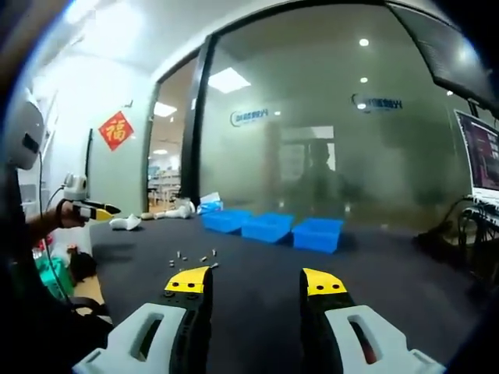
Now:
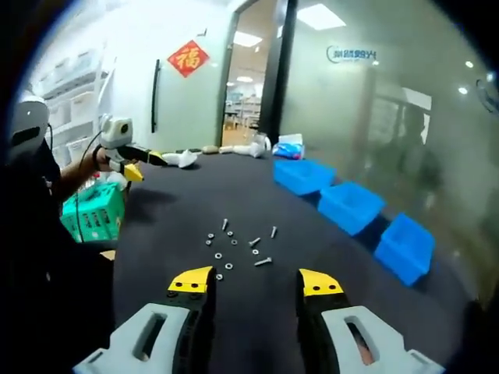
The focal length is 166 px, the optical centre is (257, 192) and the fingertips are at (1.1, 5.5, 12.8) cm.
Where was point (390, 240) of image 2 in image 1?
[302, 231]
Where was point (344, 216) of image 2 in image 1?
[264, 232]
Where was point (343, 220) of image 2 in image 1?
[264, 235]
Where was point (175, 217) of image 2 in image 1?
[140, 257]
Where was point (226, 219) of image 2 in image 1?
[179, 251]
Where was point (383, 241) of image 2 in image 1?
[295, 233]
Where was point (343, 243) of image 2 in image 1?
[268, 248]
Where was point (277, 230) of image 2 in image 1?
[216, 251]
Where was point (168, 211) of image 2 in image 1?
[133, 254]
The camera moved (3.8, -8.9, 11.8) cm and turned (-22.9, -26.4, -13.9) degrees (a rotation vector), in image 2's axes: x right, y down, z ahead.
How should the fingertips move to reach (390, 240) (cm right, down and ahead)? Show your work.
Match in image 1: (302, 231)
Lens distortion: too large to triangulate
Depth: about 21.0 cm
Right of the camera: about 23.0 cm
Down from the camera: about 8.4 cm
Offset = (right, down, depth) - fingertips = (23.0, 8.4, 21.0) - (1.1, 5.5, 12.8) = (21.9, 2.9, 8.2) cm
Between the fingers? no
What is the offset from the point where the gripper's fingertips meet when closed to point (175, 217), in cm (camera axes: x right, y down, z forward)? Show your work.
Match in image 1: (140, 257)
Lens distortion: too large to triangulate
Depth: about 28.0 cm
Right of the camera: about -15.3 cm
Down from the camera: about 4.8 cm
Offset = (right, down, depth) - fingertips = (-15.3, 4.8, 28.0) - (1.1, 5.5, 12.8) = (-16.4, -0.7, 15.2) cm
Between the fingers? no
